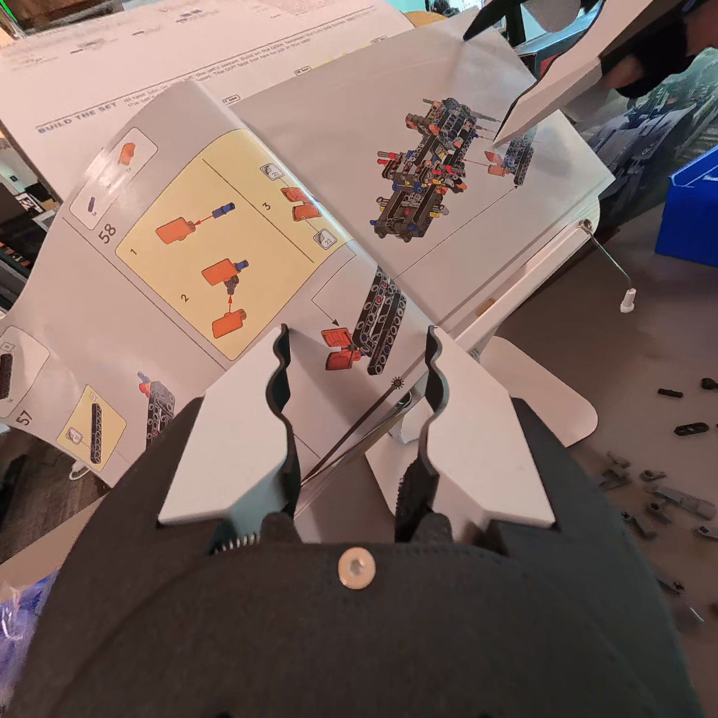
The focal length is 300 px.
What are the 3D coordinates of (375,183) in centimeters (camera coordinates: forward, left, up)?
(19.2, -1.0, 11.2)

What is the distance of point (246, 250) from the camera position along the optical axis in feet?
0.47

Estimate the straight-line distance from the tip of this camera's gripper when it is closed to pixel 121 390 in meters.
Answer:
0.13

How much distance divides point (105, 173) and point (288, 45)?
0.555ft

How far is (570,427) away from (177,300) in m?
0.34

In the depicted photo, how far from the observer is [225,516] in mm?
61

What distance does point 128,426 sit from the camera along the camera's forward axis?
161mm

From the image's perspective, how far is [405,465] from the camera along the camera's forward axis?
1.039ft

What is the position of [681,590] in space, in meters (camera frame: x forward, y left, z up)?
(0.198, -0.212, -0.152)

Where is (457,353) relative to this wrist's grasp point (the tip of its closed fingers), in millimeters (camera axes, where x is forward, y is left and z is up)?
(-41, -36, -13)

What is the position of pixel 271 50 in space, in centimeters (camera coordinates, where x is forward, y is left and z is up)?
(21.2, 6.1, 21.7)

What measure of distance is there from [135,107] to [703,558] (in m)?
0.47

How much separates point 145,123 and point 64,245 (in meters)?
0.07

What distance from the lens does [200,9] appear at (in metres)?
0.24

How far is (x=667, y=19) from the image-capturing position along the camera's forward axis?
159mm

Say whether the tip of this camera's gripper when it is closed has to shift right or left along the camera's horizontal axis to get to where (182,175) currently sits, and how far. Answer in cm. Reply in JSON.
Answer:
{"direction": "left", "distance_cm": 8.4}

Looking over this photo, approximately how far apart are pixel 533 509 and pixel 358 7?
1.187 ft

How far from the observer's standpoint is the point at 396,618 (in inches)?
1.72

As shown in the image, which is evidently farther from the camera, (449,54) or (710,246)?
(710,246)

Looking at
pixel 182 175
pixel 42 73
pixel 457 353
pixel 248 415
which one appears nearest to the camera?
pixel 248 415

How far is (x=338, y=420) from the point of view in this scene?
145mm

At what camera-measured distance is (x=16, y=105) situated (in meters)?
0.17

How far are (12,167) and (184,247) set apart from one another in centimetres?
728.0

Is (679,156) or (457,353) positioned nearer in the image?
(457,353)

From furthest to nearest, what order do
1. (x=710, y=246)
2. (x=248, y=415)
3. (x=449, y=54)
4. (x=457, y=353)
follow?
(x=710, y=246) > (x=449, y=54) > (x=457, y=353) > (x=248, y=415)

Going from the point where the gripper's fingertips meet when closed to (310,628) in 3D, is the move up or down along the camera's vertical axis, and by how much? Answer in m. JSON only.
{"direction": "down", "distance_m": 0.054}

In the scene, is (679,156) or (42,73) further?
(679,156)
